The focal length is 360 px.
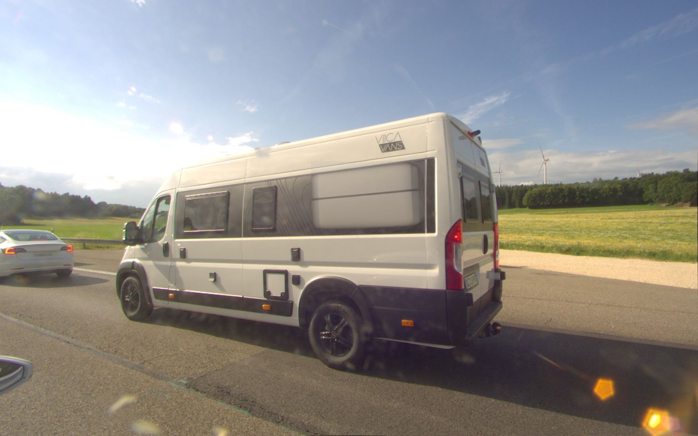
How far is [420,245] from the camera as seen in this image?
3.27 m

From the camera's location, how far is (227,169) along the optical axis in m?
4.80

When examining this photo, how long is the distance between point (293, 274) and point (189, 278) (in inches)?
76.2

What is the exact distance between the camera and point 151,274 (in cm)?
555

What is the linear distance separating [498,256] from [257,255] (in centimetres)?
305

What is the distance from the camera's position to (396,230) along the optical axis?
3.44m

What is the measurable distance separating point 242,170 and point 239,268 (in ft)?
4.00

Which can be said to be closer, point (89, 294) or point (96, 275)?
point (89, 294)

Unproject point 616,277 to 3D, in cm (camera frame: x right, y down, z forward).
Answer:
(846, 160, 1130)

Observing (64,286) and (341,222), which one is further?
(64,286)

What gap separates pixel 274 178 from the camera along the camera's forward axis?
4283mm

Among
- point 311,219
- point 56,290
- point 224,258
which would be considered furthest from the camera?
point 56,290

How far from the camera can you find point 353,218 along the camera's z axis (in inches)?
143

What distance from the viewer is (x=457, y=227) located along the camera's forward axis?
3062mm

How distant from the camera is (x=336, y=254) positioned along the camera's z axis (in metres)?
3.73

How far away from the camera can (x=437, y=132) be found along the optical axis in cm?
330

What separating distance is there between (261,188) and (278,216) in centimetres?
48

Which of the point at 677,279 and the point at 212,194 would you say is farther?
the point at 677,279

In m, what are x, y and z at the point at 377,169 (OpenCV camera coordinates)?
(0.28, -0.53, 3.58)

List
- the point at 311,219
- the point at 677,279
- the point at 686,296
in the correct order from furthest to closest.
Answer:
the point at 677,279 → the point at 686,296 → the point at 311,219

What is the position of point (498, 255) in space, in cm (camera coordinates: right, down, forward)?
(192, 38, 459)

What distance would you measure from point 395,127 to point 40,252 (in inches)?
446

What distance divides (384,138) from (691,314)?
655 centimetres
